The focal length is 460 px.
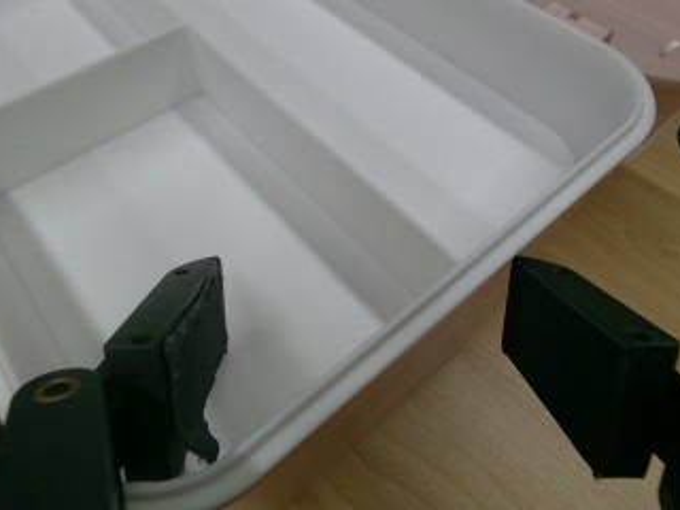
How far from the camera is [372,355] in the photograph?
0.084 m

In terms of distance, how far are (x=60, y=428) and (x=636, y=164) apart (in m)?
0.317

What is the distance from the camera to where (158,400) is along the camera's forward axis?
0.065m

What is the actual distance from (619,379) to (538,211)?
0.151ft

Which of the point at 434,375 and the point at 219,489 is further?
the point at 434,375

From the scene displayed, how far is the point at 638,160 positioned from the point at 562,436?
17.9 cm

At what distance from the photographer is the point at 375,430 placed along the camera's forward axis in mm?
195

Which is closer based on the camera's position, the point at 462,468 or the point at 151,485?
the point at 151,485

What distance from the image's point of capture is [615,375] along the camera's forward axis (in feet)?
0.224

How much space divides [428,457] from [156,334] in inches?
6.22

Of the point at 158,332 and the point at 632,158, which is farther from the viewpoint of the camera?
the point at 632,158

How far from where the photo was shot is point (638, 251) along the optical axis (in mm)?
247

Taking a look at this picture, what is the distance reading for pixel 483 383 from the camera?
0.208 m

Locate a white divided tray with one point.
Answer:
(141, 243)

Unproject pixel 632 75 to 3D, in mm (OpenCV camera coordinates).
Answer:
(92, -57, 147)

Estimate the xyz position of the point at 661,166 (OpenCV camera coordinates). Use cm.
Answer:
(19.1, -5.3, 27.9)

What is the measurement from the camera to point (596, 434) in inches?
2.86

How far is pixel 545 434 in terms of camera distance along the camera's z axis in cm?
19.7
